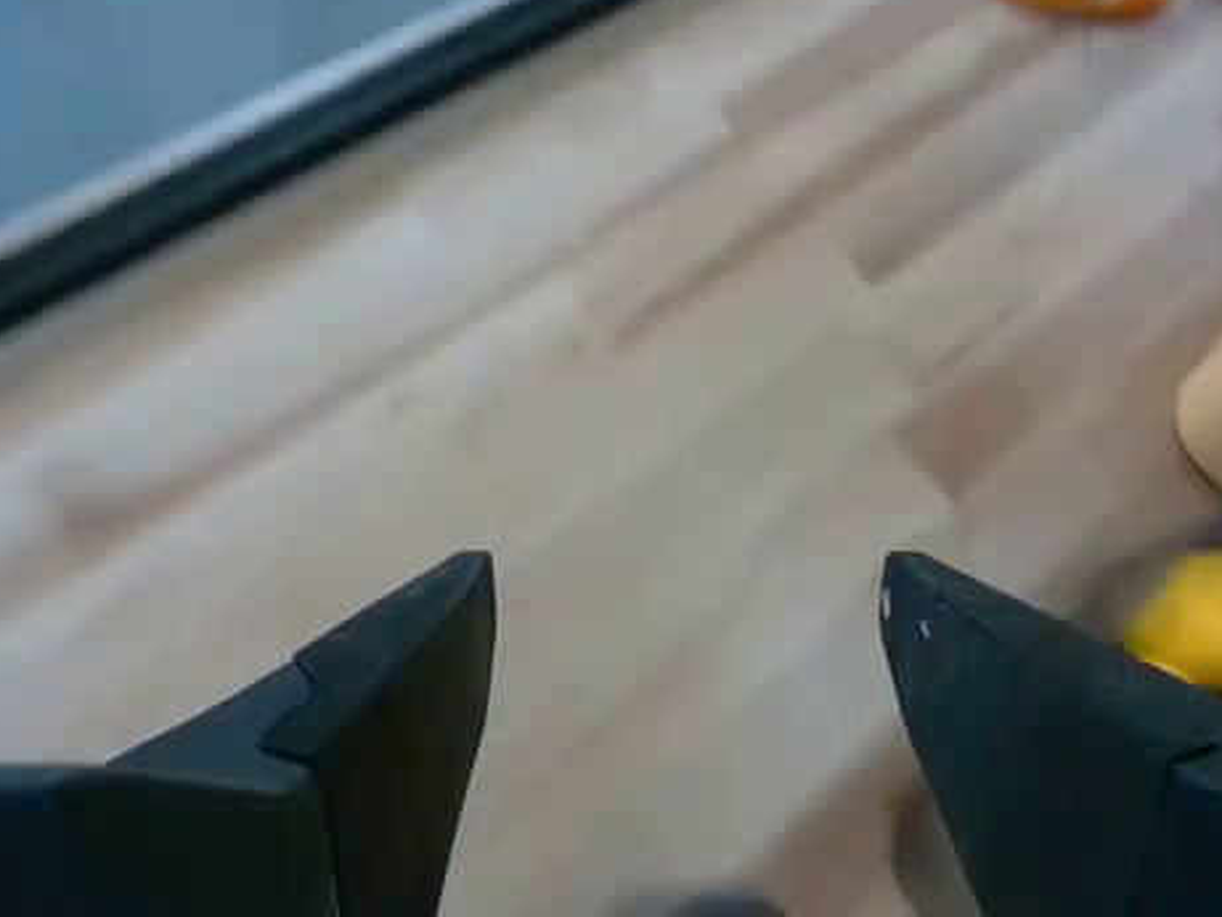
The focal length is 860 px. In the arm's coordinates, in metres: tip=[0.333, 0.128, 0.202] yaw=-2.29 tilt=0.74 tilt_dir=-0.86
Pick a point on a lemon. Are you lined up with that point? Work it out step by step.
Lemon: at (1218, 629)
Where the gripper would land if lowered straight down: (575, 723)
Offset right in the picture ≈ 0.222 m
Offset up in the picture ≈ 0.029 m
Picture right, in the arm's axes = (cos(yaw), sin(yaw)) = (cos(-2.29), sin(-2.29)) = (-0.659, -0.752)
Picture up, in the arm's axes = (-sin(yaw), cos(yaw)) = (0.752, -0.659)
Move = offset right * picture right + offset up * picture up = 0.222 * (-0.659, -0.752) + 0.029 * (0.752, -0.659) = (-0.124, -0.186) m
New position = tip + move = (0.333, 0.128) + (-0.124, -0.186) = (0.209, -0.058) m
Distance to move = sqrt((-0.124)^2 + (-0.186)^2) = 0.224 m
Lined up (within 0.02 m)? 0.224 >= 0.02, so no
